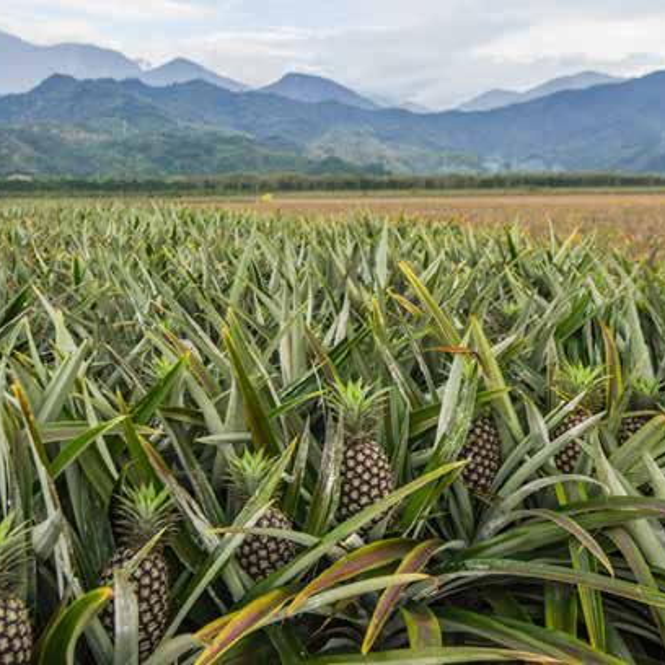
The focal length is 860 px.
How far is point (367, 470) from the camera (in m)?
1.313
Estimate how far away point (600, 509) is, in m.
1.313
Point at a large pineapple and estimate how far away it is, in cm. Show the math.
Pixel: (150, 568)
Endpoints: (137, 488), (145, 657)
Size in pixels = √((145 − 137)² + (657 − 488)²) = 169 px
Actual size ≈ 25.9 cm
Depth = focal length × actual size / size in pixels = 860 × 25.9 / 169 = 131.8 cm
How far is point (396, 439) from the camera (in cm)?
132.3
